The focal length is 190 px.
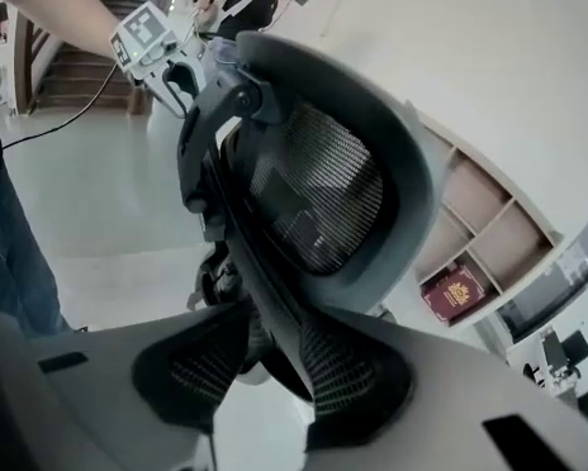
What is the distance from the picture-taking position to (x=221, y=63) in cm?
74.9

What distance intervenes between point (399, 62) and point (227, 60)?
987 millimetres

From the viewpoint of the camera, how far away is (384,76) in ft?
2.872

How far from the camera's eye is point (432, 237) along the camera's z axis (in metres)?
0.862

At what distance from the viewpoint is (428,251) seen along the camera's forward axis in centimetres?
88.3

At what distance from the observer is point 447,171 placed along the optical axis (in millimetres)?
743

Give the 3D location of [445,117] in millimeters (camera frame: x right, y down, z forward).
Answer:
(760, -553, 714)

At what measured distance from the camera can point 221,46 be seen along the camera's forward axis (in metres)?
0.687

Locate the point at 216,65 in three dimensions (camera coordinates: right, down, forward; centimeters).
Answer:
(-41.4, -92.8, 76.1)

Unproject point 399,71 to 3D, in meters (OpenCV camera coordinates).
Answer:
(0.632, -0.912, 0.804)

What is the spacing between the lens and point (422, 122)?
771mm

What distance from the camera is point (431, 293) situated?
748 millimetres

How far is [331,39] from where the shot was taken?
1.054 metres
